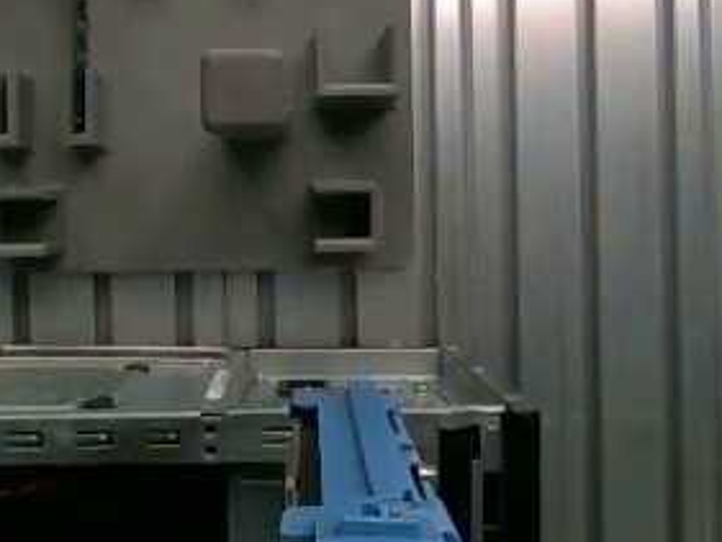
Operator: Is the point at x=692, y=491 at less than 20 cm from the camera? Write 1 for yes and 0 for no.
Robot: 0
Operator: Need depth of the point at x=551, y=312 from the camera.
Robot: 50.4 cm
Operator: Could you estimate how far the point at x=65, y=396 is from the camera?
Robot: 35.3 cm
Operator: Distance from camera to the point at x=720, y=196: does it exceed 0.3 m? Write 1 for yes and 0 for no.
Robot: 1
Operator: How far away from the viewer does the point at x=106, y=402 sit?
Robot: 33.9 cm
